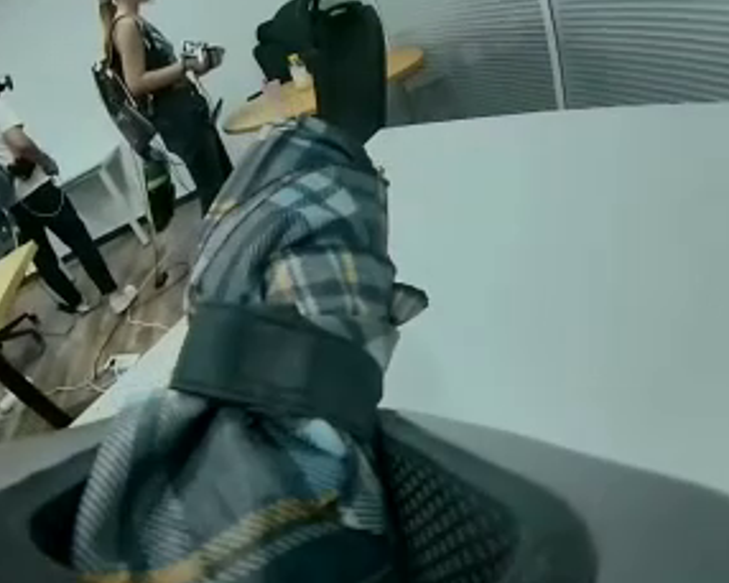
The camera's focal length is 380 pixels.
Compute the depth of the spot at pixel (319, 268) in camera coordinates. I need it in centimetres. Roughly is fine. Approx. 10 centimetres.
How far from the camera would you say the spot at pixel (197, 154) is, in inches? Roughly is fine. Approx. 55 inches.
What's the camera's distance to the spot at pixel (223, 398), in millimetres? Approx. 87 millimetres.
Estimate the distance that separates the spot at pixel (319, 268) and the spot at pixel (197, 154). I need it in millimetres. Approx. 1560 millimetres.
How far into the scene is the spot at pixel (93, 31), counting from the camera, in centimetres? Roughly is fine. Approx. 185 centimetres.
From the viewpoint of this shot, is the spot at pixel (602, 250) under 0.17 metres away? No.
